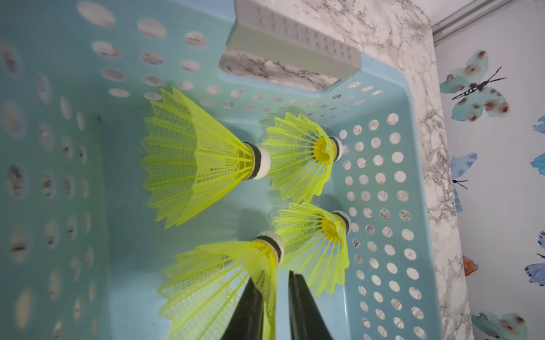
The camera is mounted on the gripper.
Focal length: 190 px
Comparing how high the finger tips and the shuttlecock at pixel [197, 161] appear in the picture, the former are lower.
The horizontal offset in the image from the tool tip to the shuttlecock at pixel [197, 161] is 1.3 inches left.
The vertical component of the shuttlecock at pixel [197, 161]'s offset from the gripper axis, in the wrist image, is 2.2 inches up.
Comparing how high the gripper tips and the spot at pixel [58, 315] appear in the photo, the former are higher.
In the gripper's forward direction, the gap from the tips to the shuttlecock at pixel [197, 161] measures 0.5 inches.
